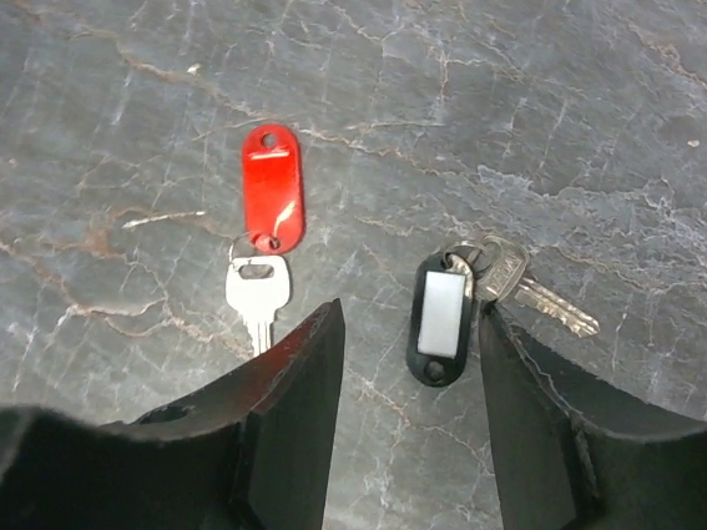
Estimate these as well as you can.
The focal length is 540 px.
**Determine the physical width of the red-headed key at (273, 210). (Unit: centimeters)**
~2.2 cm.

**I'd like the real length of the red-headed key at (273, 210), please. (Unit: centimeters)**
~4.8 cm.

